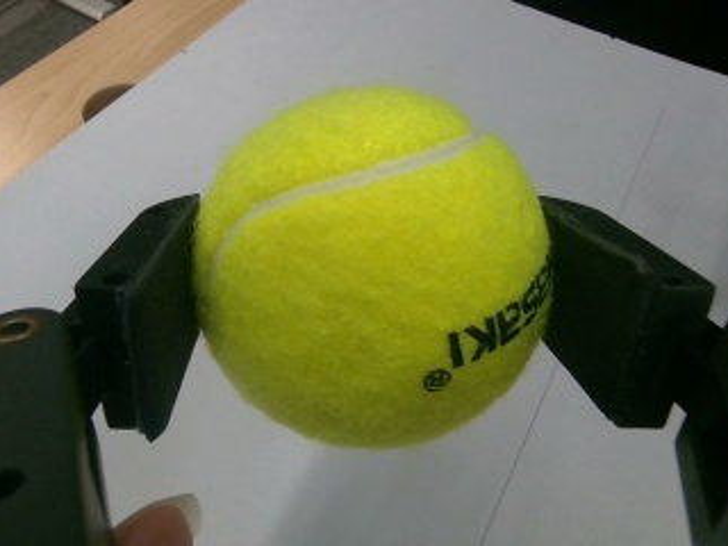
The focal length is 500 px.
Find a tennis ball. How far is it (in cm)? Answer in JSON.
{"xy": [371, 278], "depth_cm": 7.8}
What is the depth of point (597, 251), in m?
0.089
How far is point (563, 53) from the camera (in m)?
0.359
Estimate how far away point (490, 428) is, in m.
0.214
